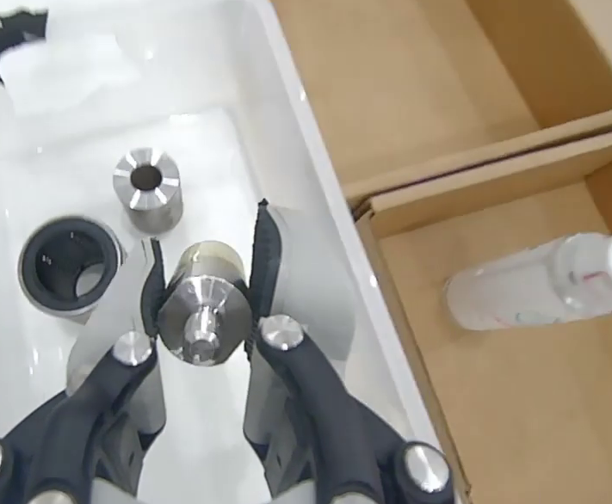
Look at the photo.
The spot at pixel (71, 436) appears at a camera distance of 6 centimetres.
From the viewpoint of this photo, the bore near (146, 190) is 23 centimetres away.
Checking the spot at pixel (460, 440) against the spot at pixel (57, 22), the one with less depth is the spot at pixel (57, 22).
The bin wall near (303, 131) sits 20 centimetres from the camera.
